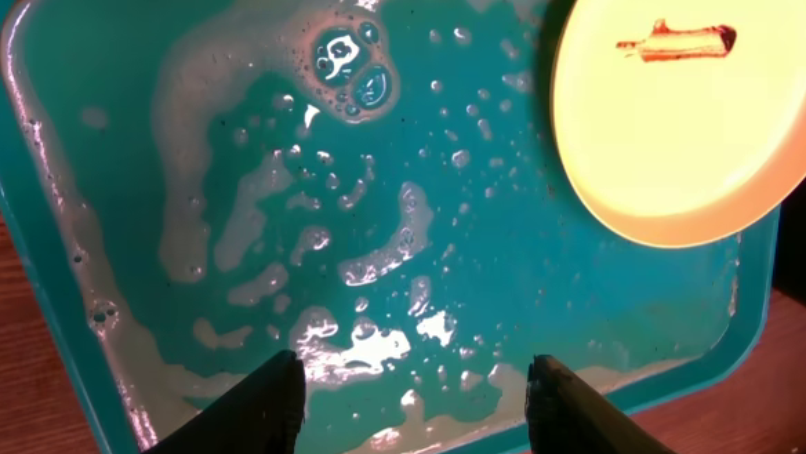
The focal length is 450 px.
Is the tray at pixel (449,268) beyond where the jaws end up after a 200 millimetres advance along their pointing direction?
no
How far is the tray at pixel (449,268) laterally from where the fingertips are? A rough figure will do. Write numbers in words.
nineteen millimetres to the right
